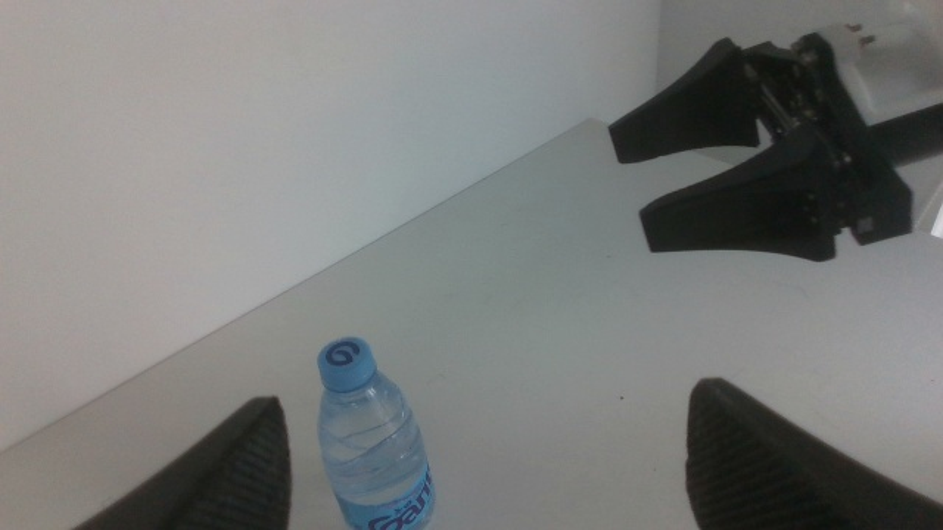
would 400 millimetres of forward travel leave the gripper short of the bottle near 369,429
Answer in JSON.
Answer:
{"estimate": false}
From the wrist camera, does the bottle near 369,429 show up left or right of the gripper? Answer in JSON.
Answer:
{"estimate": "left"}
